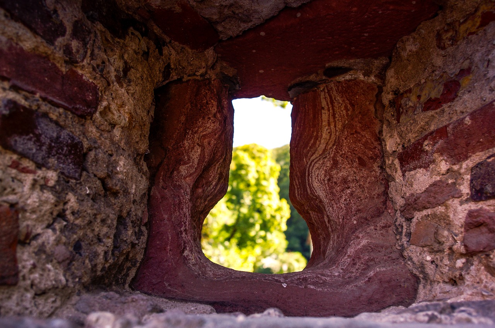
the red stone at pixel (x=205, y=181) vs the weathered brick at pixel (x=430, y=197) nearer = The weathered brick.
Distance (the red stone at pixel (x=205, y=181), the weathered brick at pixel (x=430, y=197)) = 18.0 in.
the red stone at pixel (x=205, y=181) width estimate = 22.9 in.
